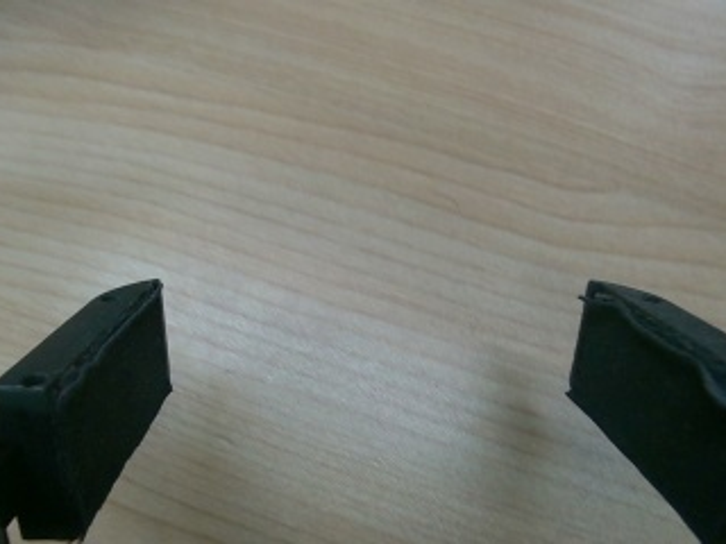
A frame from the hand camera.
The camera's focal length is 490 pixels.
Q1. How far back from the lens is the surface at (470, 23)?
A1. 0.165 m

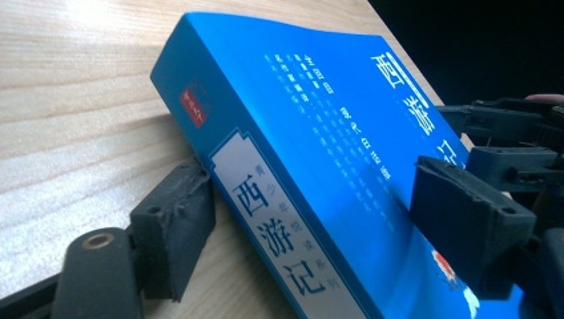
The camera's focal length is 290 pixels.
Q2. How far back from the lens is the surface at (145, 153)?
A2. 0.101 m

